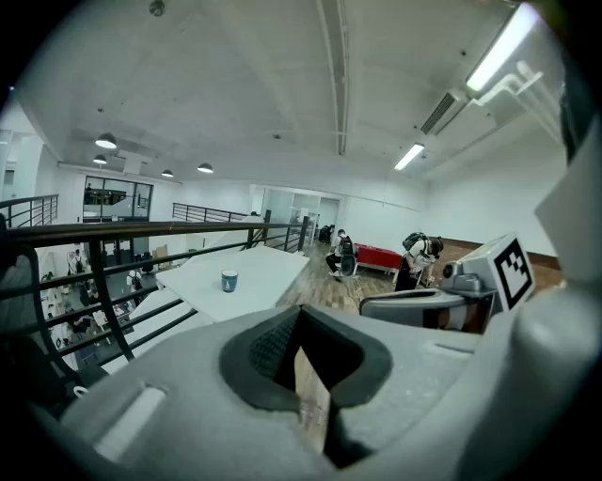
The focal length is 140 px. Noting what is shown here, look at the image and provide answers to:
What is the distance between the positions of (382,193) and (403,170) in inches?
45.06

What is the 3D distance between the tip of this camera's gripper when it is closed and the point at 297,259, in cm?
134.7

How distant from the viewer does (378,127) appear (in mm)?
2491

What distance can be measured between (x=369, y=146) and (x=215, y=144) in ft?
16.385

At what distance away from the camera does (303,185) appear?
4.406m

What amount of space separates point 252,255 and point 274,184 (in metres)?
3.888

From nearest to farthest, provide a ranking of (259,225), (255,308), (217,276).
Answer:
(255,308)
(217,276)
(259,225)

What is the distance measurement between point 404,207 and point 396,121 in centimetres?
263.9

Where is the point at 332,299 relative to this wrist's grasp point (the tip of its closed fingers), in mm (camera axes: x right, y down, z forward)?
(517, 963, 2120)

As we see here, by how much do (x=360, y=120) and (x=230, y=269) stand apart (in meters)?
3.716

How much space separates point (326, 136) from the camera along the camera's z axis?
11.476ft

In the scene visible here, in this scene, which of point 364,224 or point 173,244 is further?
point 173,244

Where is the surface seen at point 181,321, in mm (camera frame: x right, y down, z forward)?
(-954, 666, 833)

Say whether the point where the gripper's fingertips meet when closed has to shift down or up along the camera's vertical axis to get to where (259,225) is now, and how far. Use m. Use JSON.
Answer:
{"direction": "up", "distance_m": 0.216}

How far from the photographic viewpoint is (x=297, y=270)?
1.143 m

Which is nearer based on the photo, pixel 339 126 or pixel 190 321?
pixel 190 321

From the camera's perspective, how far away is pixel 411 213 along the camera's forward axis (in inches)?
151.99

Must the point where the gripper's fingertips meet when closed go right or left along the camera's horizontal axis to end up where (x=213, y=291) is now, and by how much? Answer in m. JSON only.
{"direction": "left", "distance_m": 0.423}

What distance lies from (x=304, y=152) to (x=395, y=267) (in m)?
4.402

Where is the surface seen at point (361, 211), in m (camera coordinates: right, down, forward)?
(1.906, -0.839, 4.222)

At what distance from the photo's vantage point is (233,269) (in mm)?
889

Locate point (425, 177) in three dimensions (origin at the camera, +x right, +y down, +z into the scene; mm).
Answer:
(4072, -2013, 3544)

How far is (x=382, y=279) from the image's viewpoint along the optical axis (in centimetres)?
353.3

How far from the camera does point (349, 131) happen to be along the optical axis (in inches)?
111.31

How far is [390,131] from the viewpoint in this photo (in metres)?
2.451

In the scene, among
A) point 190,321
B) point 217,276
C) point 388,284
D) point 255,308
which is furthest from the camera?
point 388,284
